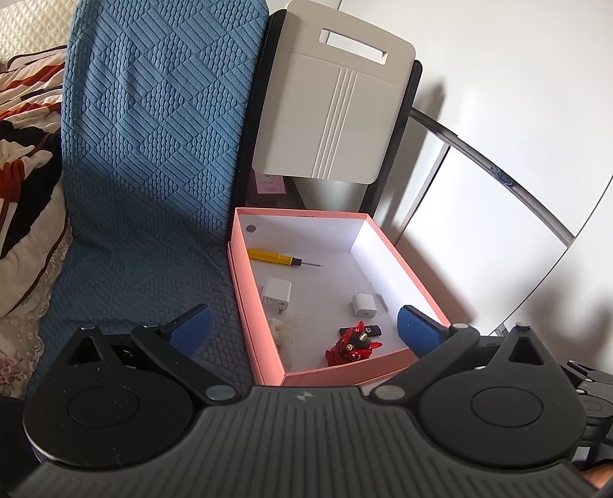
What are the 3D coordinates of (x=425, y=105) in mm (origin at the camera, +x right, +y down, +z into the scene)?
(316, -370, 652)

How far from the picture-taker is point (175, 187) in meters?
0.513

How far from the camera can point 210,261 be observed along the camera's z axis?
0.574 metres

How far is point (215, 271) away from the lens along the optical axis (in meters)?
0.562

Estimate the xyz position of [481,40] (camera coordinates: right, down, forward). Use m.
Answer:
(0.409, -0.476, 0.446)

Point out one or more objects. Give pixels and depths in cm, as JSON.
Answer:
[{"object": "blue quilted cover", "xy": [145, 153], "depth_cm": 45.2}, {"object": "red figurine", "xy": [350, 344], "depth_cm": 41.6}, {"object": "slot handle", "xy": [353, 46], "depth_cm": 46.9}, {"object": "open pink box", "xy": [264, 337], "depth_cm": 36.4}, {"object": "yellow screwdriver", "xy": [273, 257], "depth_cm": 61.2}]

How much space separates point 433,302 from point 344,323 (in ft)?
0.580

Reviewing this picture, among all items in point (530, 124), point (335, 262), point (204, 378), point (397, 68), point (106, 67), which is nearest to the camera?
point (204, 378)

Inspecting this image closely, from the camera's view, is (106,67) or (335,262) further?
(335,262)

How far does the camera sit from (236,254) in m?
0.522

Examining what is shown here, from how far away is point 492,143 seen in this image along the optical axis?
0.487 metres

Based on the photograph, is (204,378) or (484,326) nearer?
(204,378)

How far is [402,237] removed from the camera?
76.1cm

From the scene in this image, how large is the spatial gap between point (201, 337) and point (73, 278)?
1.646ft

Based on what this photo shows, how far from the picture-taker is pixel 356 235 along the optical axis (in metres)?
0.687

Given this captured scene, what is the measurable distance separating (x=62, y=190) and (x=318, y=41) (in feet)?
1.903

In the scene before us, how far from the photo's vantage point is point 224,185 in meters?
0.535

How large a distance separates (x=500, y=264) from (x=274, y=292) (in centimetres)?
46.1
